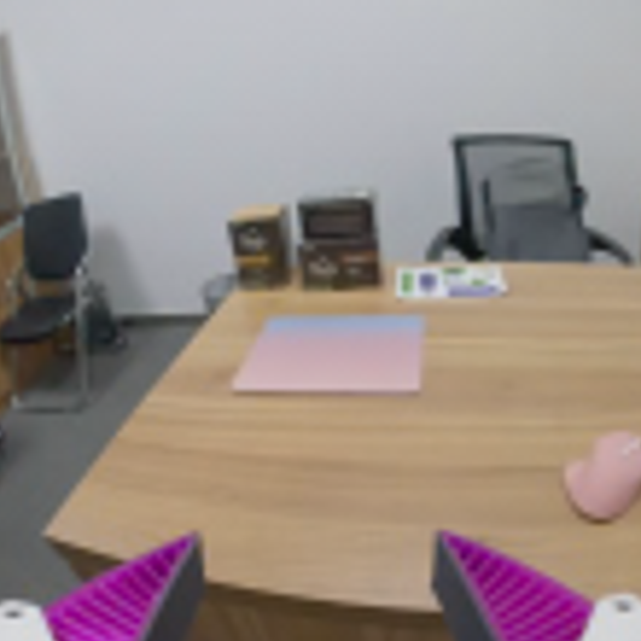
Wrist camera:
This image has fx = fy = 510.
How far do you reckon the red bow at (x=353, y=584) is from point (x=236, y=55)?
There isn't a red bow in this view.

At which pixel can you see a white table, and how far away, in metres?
I don't see a white table.

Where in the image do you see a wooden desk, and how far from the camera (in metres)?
(x=352, y=480), 0.52 meters

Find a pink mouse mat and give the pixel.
(x=335, y=364)

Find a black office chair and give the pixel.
(x=527, y=206)

